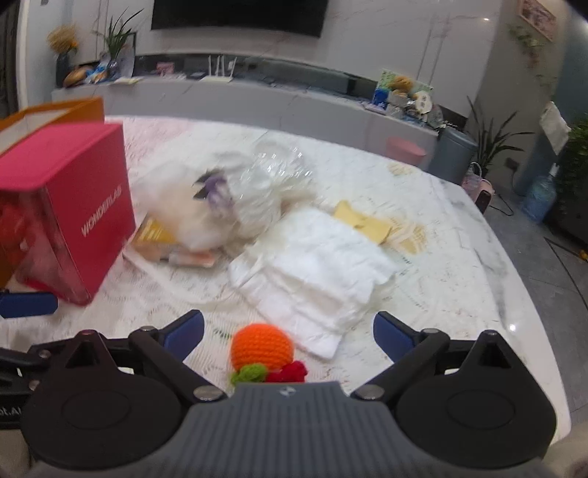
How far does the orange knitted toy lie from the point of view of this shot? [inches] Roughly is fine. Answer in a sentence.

From where the picture was taken, the orange knitted toy is about 6 in away.

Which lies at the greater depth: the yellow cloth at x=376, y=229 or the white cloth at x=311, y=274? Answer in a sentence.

When the yellow cloth at x=376, y=229 and the white cloth at x=311, y=274 are compared by camera distance, the farther is the yellow cloth.

